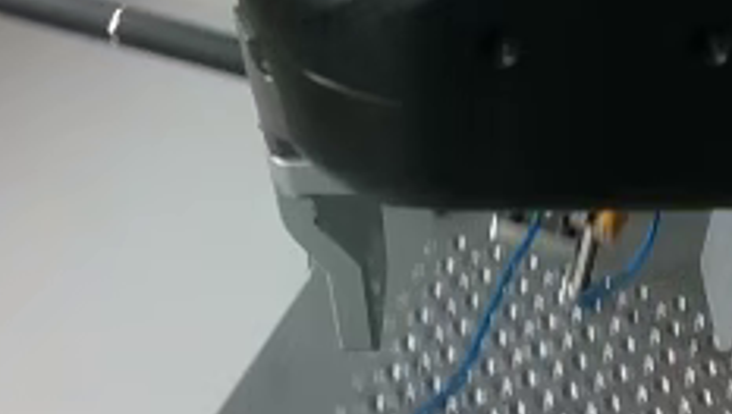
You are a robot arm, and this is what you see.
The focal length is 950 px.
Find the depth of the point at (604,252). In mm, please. about 509 mm
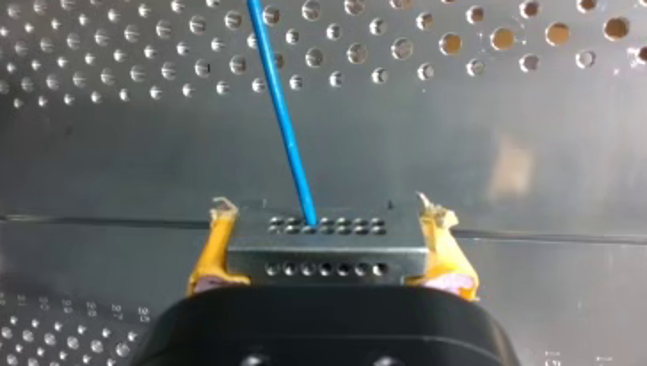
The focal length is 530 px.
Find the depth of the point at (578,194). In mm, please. about 213 mm
